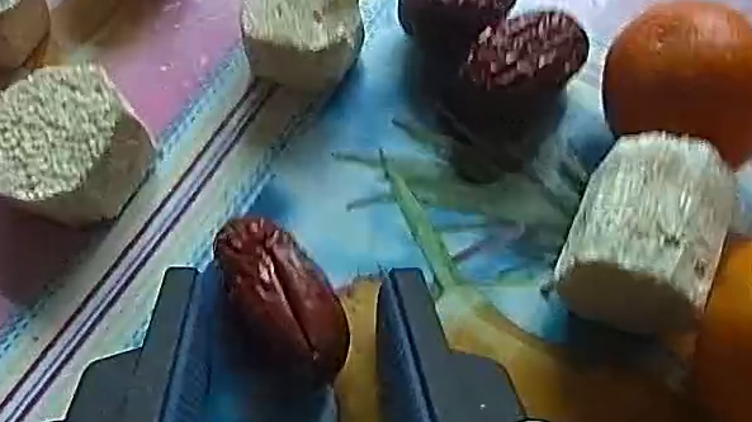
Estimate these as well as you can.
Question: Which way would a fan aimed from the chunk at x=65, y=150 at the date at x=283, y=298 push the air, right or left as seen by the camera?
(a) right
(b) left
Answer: a

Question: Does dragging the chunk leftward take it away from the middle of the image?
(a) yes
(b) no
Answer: a

